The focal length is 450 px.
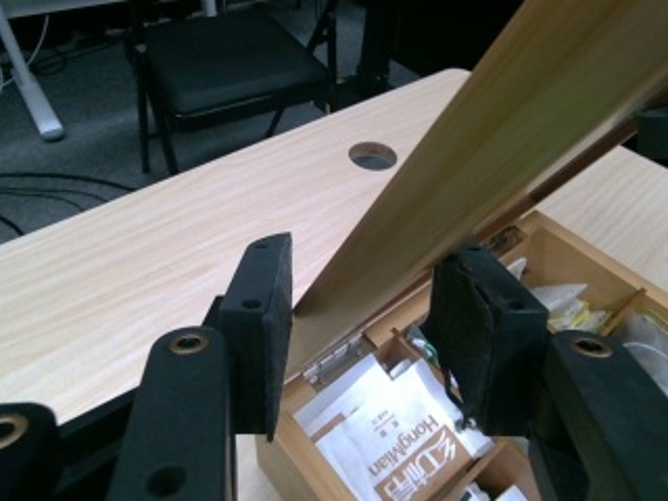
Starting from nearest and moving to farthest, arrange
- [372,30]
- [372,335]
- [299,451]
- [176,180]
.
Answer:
[299,451] < [372,335] < [176,180] < [372,30]

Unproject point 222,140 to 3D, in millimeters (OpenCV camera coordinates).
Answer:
(-372, -364, 1499)

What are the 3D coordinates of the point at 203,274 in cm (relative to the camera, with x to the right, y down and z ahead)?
(-9.9, 1.8, 34.2)

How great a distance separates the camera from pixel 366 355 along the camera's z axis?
222 mm

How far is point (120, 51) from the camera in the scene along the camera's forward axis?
6.187 ft

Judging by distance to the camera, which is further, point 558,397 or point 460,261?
point 460,261

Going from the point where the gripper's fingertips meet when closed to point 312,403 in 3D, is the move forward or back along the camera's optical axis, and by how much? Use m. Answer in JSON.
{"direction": "forward", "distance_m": 0.094}

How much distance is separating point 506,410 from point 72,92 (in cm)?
195.6

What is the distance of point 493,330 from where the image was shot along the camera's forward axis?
7.5cm

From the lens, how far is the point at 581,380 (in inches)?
2.42

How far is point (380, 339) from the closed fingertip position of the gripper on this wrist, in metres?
0.12

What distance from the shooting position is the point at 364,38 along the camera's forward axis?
1.57 metres

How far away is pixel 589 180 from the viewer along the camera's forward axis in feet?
1.51

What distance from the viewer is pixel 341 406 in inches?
8.26

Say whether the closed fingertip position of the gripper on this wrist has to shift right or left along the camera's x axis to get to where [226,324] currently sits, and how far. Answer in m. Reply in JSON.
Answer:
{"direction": "left", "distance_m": 0.025}

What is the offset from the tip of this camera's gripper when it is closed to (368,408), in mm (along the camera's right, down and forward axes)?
(8, 66, 96)

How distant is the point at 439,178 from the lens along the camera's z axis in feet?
0.22

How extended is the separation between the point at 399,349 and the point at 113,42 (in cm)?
219.3

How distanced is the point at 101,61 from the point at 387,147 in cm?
180.3

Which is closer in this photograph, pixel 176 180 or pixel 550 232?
pixel 550 232

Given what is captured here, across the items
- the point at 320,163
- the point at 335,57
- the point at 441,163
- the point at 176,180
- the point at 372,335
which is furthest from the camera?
the point at 335,57

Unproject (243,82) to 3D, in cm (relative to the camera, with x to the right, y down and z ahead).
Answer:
(-19.4, -35.8, 96.2)

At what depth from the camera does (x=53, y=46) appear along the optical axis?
1791 millimetres

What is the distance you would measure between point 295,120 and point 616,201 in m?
1.25

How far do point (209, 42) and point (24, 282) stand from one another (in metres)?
0.91

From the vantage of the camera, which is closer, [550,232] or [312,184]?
[550,232]

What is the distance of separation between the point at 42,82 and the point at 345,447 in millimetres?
1979
